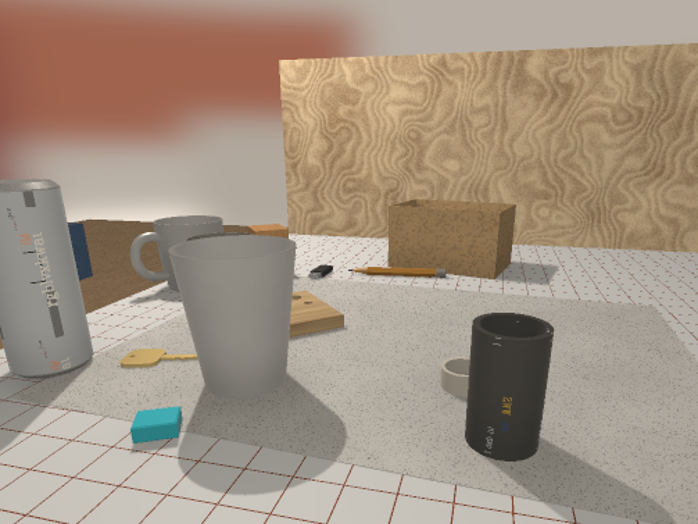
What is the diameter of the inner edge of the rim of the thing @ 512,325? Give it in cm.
3.4 cm
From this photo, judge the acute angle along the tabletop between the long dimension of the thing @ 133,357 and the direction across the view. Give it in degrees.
1 degree
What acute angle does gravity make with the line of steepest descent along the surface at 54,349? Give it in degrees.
0 degrees
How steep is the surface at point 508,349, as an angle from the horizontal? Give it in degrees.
90 degrees
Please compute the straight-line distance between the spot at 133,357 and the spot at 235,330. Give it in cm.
12.6 cm
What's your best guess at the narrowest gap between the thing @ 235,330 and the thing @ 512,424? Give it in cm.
12.1 cm
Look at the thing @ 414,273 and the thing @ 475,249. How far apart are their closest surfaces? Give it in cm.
1.3 cm
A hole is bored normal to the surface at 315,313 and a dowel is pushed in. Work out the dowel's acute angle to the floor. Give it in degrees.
88 degrees
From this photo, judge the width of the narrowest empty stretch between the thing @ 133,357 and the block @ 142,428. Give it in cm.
8.5 cm
